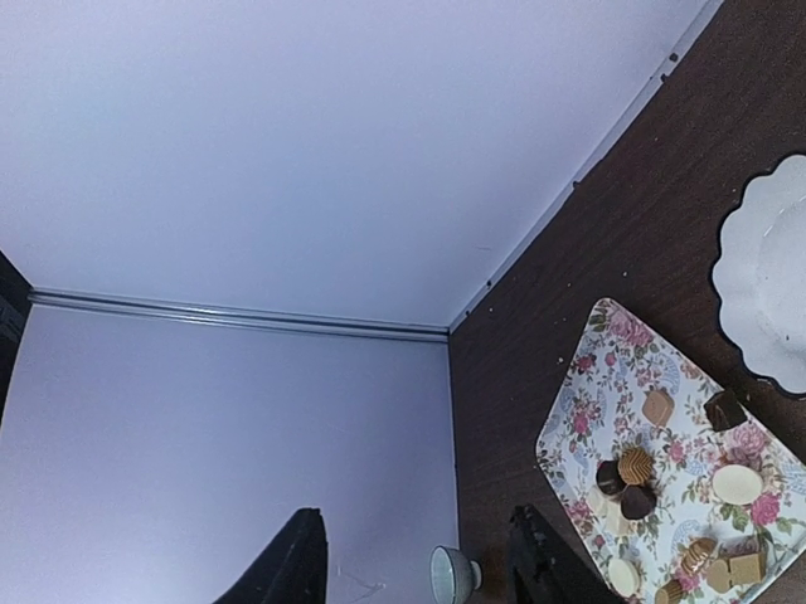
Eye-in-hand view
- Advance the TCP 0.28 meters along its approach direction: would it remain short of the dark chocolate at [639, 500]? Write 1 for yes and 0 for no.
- 0
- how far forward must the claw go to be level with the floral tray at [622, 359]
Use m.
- 0.25 meters
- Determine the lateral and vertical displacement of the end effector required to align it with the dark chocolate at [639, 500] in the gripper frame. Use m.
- right by 0.19 meters, down by 0.18 meters
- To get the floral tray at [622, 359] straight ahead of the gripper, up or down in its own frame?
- down
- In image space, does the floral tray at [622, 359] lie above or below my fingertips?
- above
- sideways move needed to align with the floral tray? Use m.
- right by 0.20 meters
